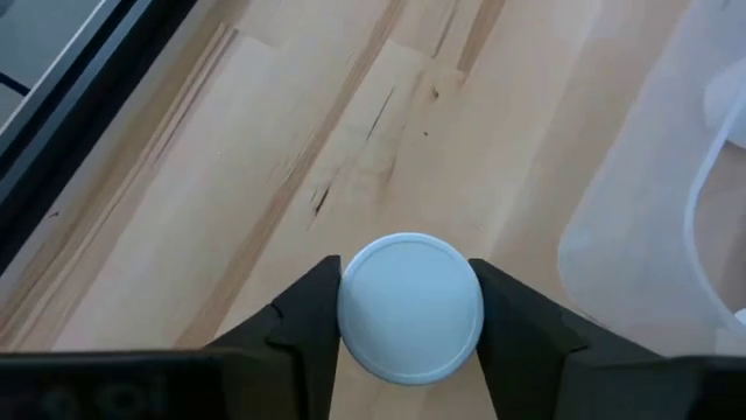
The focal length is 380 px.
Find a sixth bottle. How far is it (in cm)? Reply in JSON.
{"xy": [410, 306], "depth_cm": 9.0}
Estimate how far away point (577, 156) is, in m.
0.171
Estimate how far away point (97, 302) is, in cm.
15.8
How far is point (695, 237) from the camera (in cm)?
16.2
